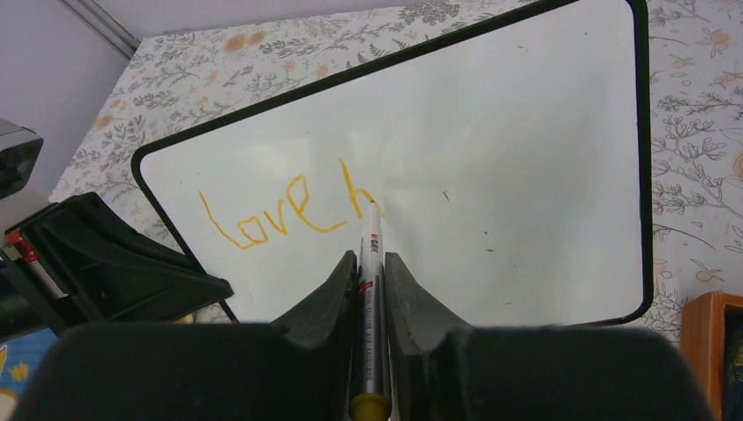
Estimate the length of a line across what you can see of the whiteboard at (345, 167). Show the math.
Actual size: about 30.3 cm
Endpoints: (136, 173), (640, 160)
Size in pixels = sqrt((640 - 136)^2 + (173 - 160)^2) = 504 px
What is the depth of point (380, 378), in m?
0.089
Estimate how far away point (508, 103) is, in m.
0.197
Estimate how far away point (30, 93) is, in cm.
59.1
